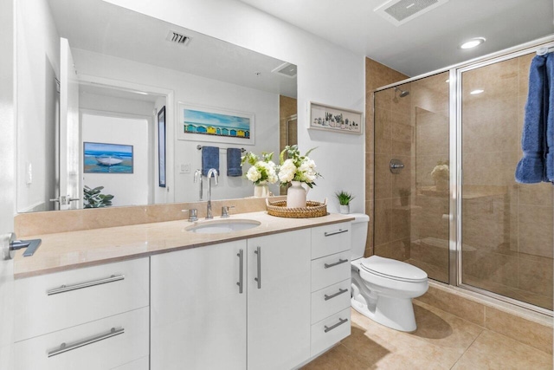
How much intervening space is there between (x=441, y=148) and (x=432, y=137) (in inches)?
5.7

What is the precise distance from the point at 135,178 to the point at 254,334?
105 centimetres

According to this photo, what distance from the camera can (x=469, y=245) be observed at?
7.47 ft

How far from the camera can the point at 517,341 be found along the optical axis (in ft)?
5.76

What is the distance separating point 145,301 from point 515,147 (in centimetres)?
278

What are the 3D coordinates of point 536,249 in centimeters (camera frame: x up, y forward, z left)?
(-54, 216, -216)

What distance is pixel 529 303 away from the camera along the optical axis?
1.91m

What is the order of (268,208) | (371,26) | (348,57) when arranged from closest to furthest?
(268,208) → (371,26) → (348,57)

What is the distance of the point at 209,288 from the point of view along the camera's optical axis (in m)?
1.12

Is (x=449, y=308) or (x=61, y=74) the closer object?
(x=61, y=74)

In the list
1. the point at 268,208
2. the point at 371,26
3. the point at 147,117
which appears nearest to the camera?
the point at 147,117

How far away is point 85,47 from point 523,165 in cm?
216

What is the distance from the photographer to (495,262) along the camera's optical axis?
2.25 m

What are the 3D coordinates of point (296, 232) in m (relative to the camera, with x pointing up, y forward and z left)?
(-0.26, 1.41, -0.11)

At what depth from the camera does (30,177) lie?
3.73ft

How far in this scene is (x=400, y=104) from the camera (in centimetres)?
266

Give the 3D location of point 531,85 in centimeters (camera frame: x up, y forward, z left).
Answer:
(45, 116, -114)

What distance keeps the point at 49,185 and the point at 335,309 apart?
1684 millimetres

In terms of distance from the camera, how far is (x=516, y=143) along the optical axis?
2.10m

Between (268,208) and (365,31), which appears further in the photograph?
(365,31)

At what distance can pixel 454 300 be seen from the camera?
2.10 m

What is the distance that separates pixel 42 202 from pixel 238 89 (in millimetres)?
1294
